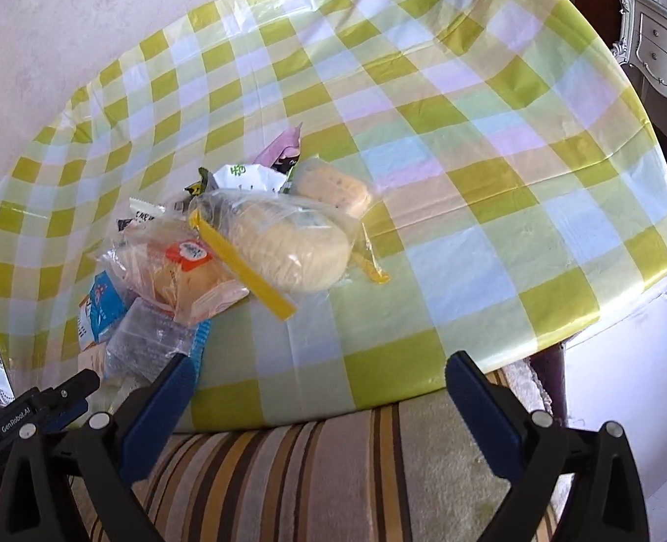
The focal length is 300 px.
Of point column 273, row 488 and point column 159, row 286, the shallower in depth is point column 273, row 488.
The striped cushion near column 322, row 487 is at a depth of 11.3 centimeters.
Point column 297, row 82 sits 35.8 centimeters from the camera.
Measured point to point, the bagged bun near column 291, row 248 and point column 456, row 394 are 9.1 centimeters apart.
